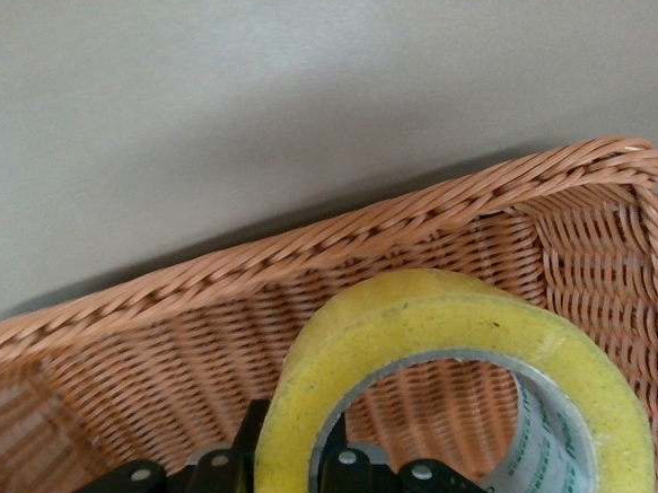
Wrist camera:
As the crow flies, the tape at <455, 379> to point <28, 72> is 10.3 in.
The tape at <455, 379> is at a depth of 9.7 in.
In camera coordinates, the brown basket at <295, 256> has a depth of 6.3 in.
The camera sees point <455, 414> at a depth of 10.1 in.
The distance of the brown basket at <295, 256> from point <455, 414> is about 6.4 in.
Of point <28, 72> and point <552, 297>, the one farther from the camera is point <552, 297>.
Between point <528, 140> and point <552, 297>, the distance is 3.3 in.
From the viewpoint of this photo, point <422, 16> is 7.5 in away.
